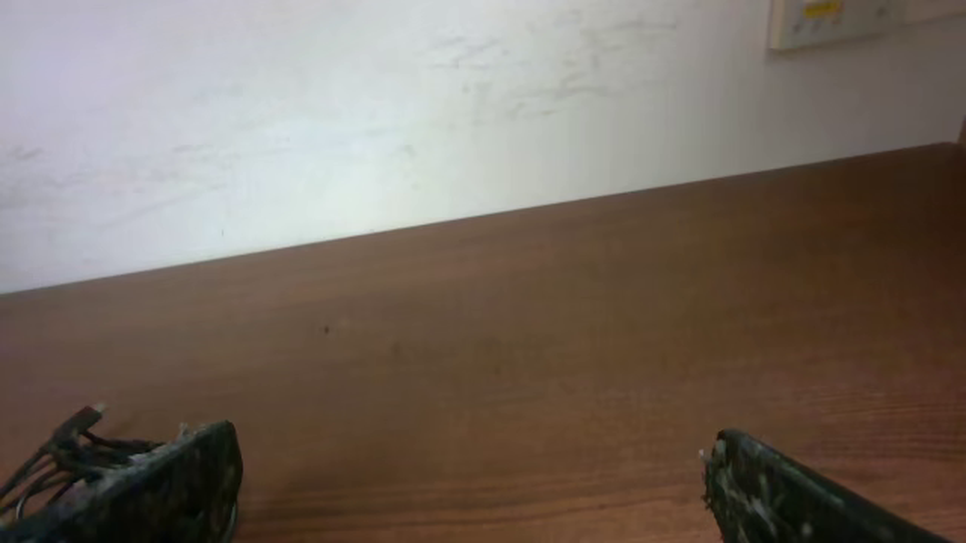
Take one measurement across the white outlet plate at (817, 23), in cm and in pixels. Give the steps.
True size ≈ 13.3 cm
Edges: (772, 24), (897, 24)
Size in the image = 897 - 772 = 125 px
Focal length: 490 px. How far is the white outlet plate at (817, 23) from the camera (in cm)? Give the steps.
Depth = focal length * true size / size in the image = 490 * 13.3 / 125 = 52.1 cm
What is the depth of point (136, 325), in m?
0.533
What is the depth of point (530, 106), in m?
0.566
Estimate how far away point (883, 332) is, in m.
0.337
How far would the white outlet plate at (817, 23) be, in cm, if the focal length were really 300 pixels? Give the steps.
Depth = focal length * true size / size in the image = 300 * 13.3 / 125 = 31.9 cm
